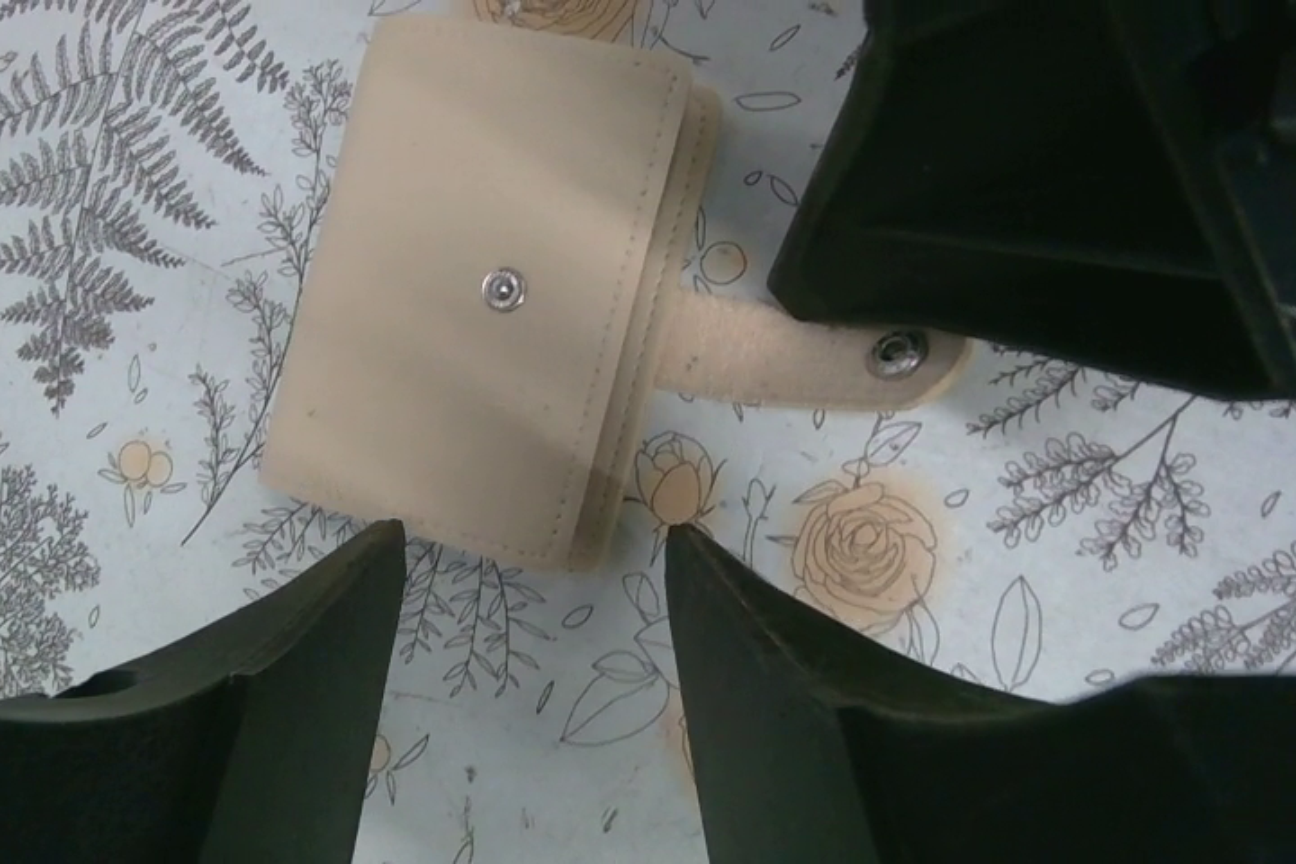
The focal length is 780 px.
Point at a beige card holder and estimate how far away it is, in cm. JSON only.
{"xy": [497, 315], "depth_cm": 15.6}
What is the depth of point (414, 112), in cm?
16.2
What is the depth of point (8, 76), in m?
0.21
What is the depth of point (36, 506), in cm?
20.0
